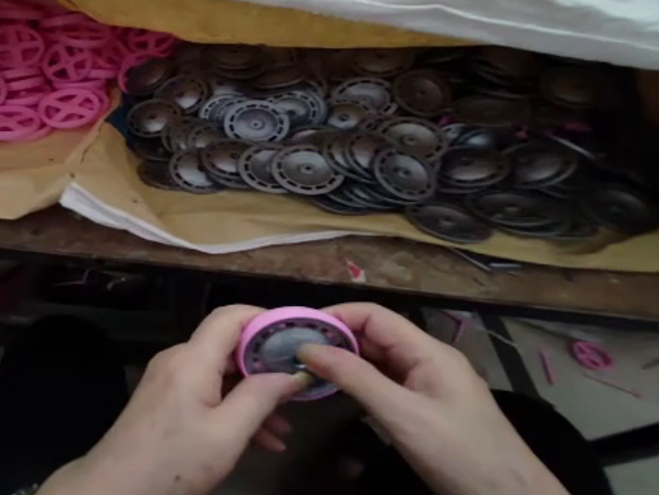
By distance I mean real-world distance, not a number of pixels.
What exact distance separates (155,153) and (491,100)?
1.001 feet

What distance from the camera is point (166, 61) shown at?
1.522 ft

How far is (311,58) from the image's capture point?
0.48 metres

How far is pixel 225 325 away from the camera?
0.28 metres

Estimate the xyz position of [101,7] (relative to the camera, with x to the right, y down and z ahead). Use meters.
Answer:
(-0.166, -0.247, 0.309)

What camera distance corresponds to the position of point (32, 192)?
329 millimetres

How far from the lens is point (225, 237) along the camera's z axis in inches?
14.55

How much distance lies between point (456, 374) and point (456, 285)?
5.14 inches

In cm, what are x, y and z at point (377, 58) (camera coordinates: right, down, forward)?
(5.4, -23.6, 46.8)

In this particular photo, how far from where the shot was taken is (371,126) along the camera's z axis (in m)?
0.46

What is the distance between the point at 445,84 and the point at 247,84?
18.3 centimetres

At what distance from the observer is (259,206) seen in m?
0.41

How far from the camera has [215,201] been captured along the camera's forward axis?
403mm

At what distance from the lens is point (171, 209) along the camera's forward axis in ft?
1.27

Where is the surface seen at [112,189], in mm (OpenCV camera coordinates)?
(-152, -49, 330)

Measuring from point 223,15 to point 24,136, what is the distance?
0.25m
